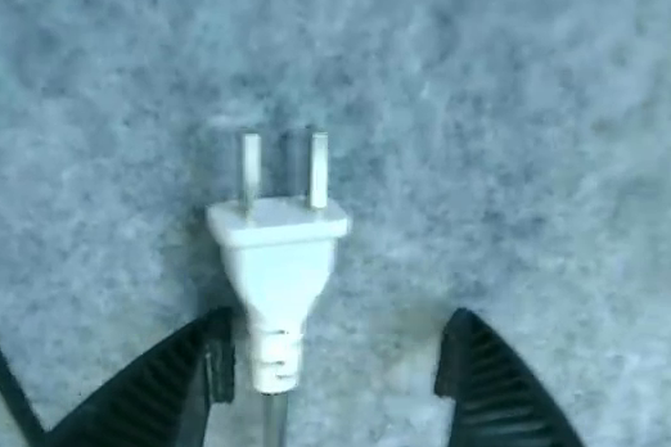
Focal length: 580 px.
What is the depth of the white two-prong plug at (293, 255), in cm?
11.7
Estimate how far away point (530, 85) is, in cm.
11.2
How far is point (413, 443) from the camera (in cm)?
14.0
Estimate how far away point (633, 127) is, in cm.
11.6
